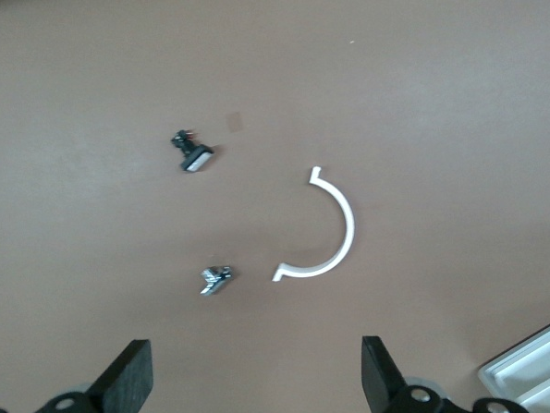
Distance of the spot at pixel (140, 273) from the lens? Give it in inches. It's about 25in away.
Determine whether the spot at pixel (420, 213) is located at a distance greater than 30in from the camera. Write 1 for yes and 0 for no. 0
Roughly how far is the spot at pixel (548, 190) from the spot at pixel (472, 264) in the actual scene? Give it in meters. approx 0.15m
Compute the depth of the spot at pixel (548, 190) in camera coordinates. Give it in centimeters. Around 52cm.
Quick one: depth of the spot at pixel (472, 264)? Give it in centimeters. That's 55cm.
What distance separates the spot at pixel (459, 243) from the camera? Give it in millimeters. The spot at pixel (459, 243) sits about 550mm away.
